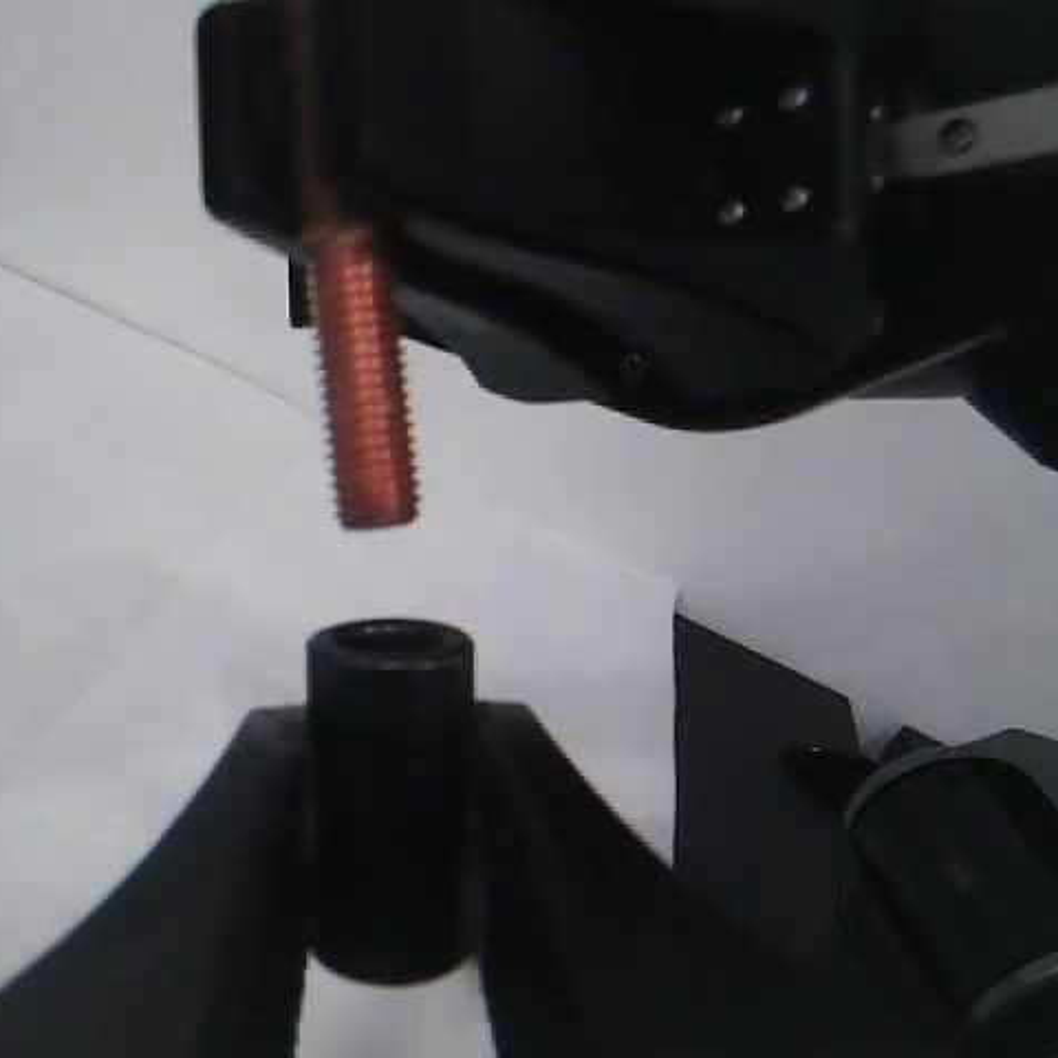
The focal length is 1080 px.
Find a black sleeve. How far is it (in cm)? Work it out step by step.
Pixel: (389, 827)
Opposite edges: (392, 620), (392, 984)
Size in pixels = 984 − 620 = 364 px
Real size ≈ 3.6 cm
Depth = focal length × real size ÷ size in pixels = 1080 × 3.6 ÷ 364 = 10.7 cm
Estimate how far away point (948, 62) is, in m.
0.14
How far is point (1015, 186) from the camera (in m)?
0.13
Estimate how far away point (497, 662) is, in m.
0.60
